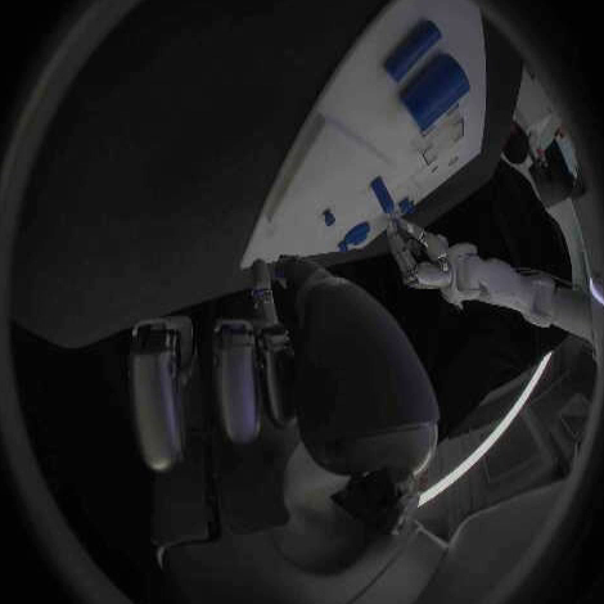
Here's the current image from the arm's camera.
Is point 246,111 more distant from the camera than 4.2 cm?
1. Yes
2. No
1.

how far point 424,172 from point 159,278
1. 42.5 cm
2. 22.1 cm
1.

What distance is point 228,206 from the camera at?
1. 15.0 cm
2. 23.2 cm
1.

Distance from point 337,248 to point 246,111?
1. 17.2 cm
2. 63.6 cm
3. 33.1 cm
3.

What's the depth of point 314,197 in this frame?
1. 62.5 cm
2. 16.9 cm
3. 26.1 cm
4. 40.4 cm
2.

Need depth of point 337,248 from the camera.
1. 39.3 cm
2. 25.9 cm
1.

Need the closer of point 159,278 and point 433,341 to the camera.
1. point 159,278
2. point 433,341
1.

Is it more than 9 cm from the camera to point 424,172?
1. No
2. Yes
2.

